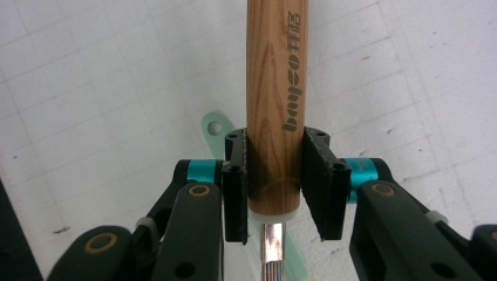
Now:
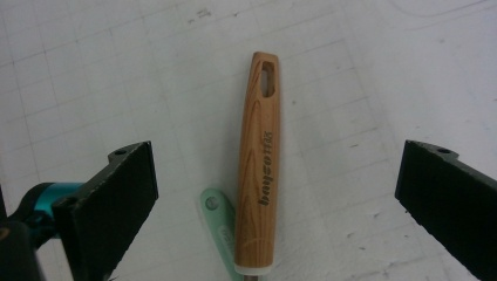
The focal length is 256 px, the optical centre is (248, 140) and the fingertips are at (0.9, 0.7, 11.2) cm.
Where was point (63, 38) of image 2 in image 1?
out of view
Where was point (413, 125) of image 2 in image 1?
[430, 31]
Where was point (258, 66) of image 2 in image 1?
out of view
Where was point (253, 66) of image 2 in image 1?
out of view
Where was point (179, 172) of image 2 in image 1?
[176, 100]
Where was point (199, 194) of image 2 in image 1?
[200, 121]
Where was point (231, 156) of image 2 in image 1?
[233, 77]
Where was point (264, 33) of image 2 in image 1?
out of view
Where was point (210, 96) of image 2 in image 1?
[203, 11]
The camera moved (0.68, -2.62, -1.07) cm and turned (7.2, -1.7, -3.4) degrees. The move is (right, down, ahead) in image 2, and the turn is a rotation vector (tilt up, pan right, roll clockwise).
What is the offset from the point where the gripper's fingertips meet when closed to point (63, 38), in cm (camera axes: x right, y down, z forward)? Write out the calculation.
Same point in image 1: out of view, so can't triangulate
Depth by eye ≈ 16.9 cm
Right of the camera ≈ -12.4 cm
Down from the camera ≈ -6.8 cm
From the fingertips = (right, down, depth) − fingertips = (-12.4, -6.8, 16.9) − (0.9, 0.7, 11.2) = (-13.3, -7.5, 5.7) cm
Between the fingers? no
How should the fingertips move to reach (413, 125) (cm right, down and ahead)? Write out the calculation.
Same point in image 1: (430, 31)
Lens distortion: small
With the camera's turn undone = (430, 31) rotated by (-7.2, 1.7, 3.4) degrees = (439, 76)
Parallax in y = 76 − 125 = -49 px
Pixels from centre = 76 − 140 = -64 px
Depth = (focal length × move down − pixels from centre × move ahead) / parallax = (256 × (-2.62) − (-64) × (-1.07)) / (-49) = (-670.72 − 68.48) / (-49) = -739.2 / (-49) = 15.1 cm
Right of the camera = (x − centre x) × depth / focal length = (413 − 248) × 15.1 / 256 = 9.7 cm
Down from the camera = (y − centre y) × depth / focal length = (125 − 140) × 15.1 / 256 = -0.9 cm
From the fingertips = (right, down, depth) − fingertips = (9.7, -0.9, 15.1) − (0.9, 0.7, 11.2) = (8.8, -1.6, 3.9) cm
Between the fingers? no
